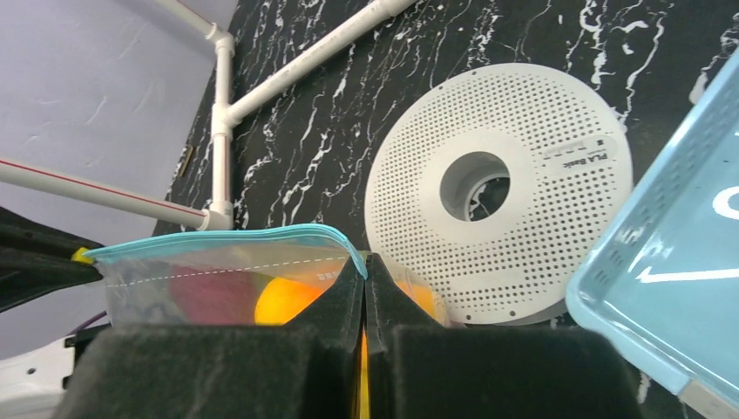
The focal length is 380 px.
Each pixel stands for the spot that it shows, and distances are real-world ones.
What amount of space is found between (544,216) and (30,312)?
32.00 inches

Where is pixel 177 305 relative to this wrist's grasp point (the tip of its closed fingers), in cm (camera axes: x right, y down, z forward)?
(-11.5, 3.7, 7.7)

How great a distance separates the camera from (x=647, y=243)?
0.257 meters

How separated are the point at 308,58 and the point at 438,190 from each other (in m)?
0.325

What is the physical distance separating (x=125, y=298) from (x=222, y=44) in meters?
0.587

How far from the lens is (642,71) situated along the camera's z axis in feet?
0.959

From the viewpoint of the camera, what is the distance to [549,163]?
0.251 metres

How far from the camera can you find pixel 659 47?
29.0 centimetres

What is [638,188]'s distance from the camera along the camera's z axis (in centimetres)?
20.0

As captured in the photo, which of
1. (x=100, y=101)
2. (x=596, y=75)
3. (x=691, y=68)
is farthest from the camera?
(x=100, y=101)

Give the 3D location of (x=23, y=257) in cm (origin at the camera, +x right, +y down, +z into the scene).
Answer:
(-18.9, 2.4, 20.4)

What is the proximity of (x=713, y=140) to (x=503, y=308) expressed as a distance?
0.171 m

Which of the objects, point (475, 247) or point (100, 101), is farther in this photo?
point (100, 101)

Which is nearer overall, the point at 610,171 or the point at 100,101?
the point at 610,171

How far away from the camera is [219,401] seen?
0.029 m

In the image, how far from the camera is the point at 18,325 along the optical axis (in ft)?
2.061

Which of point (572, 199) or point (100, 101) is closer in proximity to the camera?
point (572, 199)

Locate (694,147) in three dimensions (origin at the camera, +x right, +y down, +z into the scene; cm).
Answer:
(18.8, -3.8, 21.7)

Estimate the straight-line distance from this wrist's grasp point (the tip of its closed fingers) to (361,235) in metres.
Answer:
0.267

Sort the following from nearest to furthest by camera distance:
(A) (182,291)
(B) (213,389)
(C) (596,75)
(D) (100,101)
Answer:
(B) (213,389) < (A) (182,291) < (C) (596,75) < (D) (100,101)

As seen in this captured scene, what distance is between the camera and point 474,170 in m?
0.316

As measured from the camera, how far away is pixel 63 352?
0.413 metres

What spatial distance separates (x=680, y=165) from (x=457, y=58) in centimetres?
24.4

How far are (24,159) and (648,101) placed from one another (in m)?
0.818

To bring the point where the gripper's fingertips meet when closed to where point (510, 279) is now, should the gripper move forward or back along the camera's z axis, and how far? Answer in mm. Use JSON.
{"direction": "forward", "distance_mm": 98}

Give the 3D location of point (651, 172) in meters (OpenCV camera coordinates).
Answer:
(0.150, -0.022, 0.199)

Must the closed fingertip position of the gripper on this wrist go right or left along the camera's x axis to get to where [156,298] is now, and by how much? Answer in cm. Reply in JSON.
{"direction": "left", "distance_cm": 12.7}
